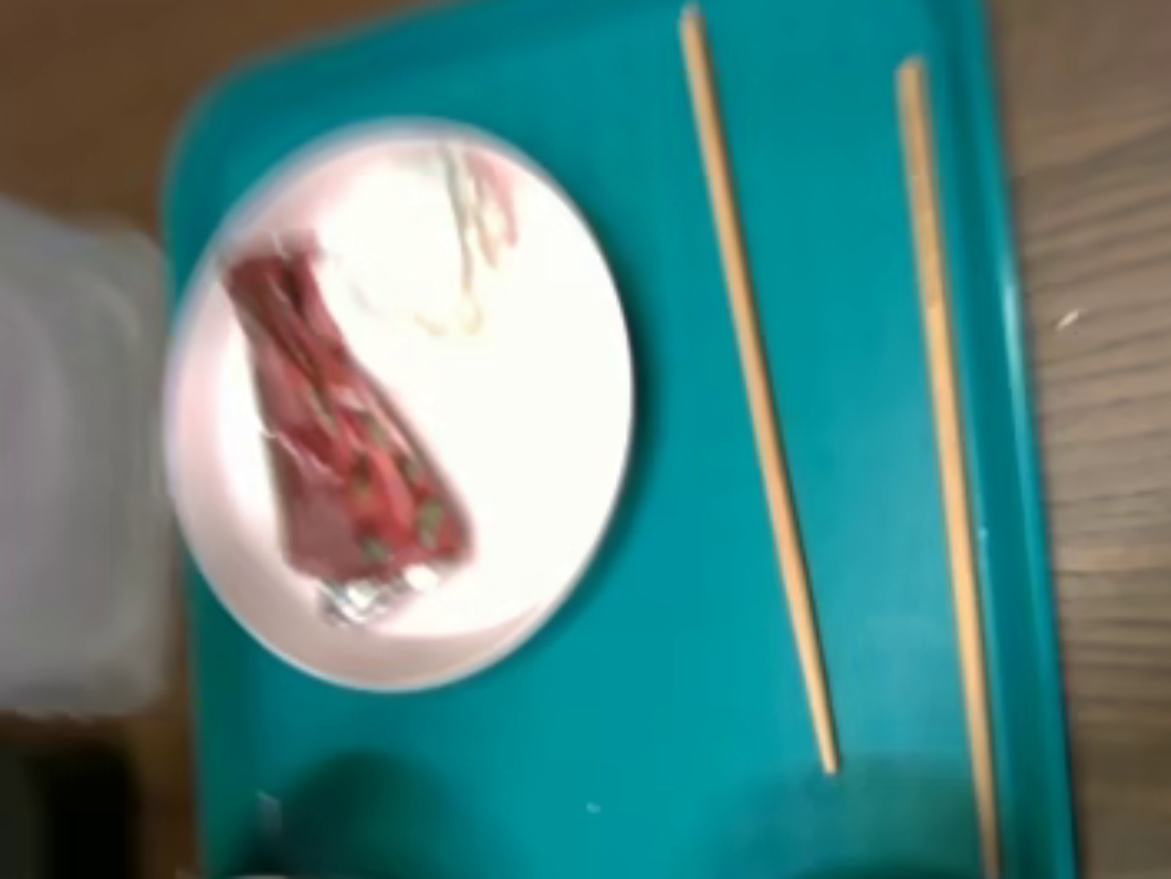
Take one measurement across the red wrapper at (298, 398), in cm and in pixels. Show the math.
True size ≈ 12.4 cm
Opposite edges: (230, 275), (399, 580)
Apparent size = √((399 - 230)² + (580 - 275)²) = 349 px
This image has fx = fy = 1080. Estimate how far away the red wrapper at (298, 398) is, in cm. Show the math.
Depth = focal length × true size / apparent size = 1080 × 12.4 / 349 = 38.4 cm
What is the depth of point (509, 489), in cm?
35.9
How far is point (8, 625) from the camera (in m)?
0.351
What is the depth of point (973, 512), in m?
0.311
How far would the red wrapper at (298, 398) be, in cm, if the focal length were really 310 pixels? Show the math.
Depth = focal length × true size / apparent size = 310 × 12.4 / 349 = 11.0 cm
